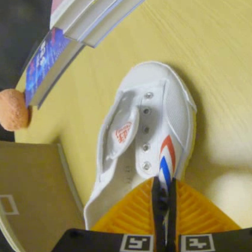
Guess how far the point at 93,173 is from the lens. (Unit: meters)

The depth is 0.329 m.

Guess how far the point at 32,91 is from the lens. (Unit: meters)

The depth is 0.492 m.

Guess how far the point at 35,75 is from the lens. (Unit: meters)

The depth is 0.493 m.

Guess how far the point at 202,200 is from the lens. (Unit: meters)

The depth is 0.107 m.

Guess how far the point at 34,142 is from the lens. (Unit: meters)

The depth is 0.557 m.

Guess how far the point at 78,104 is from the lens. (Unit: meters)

The depth is 0.369 m.

